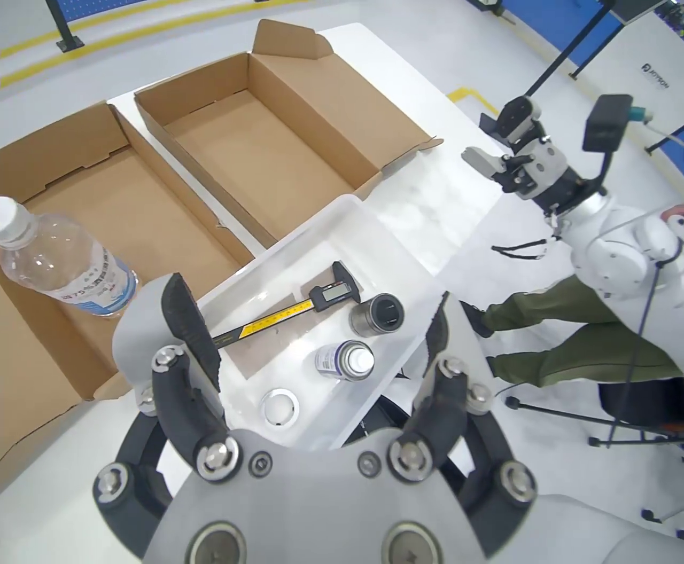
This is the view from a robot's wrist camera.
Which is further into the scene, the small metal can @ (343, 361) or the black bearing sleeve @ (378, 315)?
black bearing sleeve

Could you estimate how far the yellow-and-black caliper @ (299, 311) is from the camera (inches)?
14.1

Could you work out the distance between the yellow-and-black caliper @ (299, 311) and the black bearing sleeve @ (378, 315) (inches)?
4.3

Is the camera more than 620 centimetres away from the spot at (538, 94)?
No.

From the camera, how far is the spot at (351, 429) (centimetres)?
25.2

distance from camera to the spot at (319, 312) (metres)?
0.376

